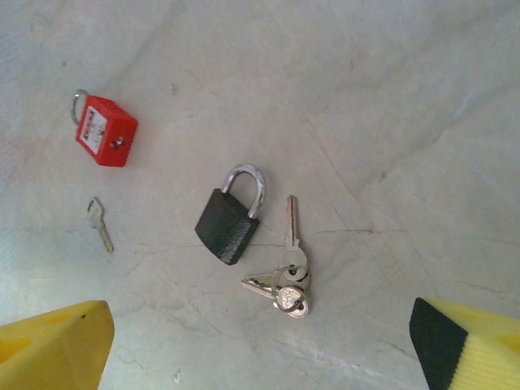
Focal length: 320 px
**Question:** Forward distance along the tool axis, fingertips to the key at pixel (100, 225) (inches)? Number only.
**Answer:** 6.1

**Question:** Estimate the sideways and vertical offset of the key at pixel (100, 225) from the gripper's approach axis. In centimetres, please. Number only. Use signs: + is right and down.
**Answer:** (-13.0, 6.5)

